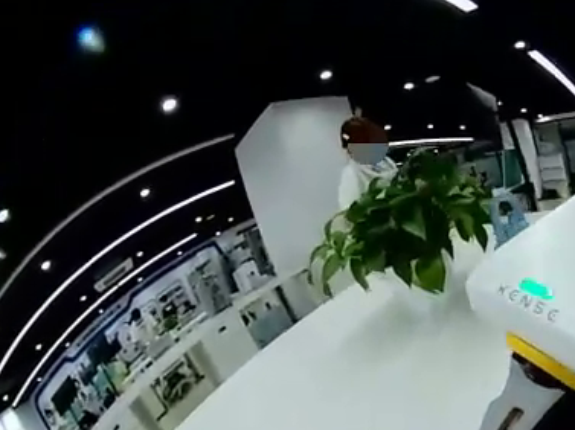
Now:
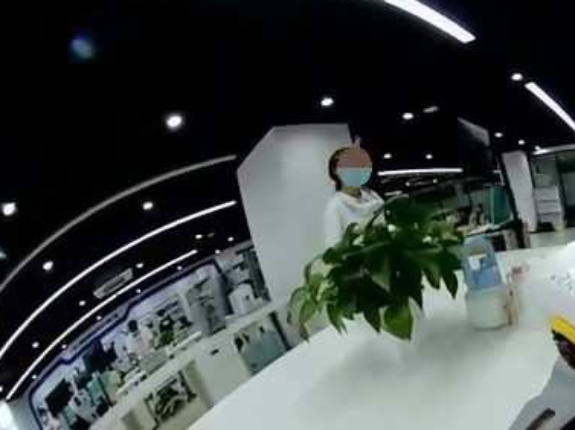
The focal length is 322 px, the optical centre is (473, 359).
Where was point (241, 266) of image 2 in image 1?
[242, 245]
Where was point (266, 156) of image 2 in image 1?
[265, 133]
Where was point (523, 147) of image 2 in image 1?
[526, 115]
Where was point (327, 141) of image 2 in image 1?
[327, 114]
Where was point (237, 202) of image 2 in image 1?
[236, 181]
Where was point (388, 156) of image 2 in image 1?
[388, 127]
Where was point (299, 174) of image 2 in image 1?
[301, 149]
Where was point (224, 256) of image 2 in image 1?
[225, 238]
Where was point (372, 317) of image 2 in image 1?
[403, 271]
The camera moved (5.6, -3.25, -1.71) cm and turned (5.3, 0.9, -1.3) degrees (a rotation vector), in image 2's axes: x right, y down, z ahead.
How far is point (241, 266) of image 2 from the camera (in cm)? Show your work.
Match in image 1: (242, 245)
Lens distortion: too large to triangulate
Depth by eye: about 382.7 cm
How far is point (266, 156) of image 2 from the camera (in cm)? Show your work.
Match in image 1: (265, 133)
Lens distortion: too large to triangulate
Depth by eye: about 203.4 cm
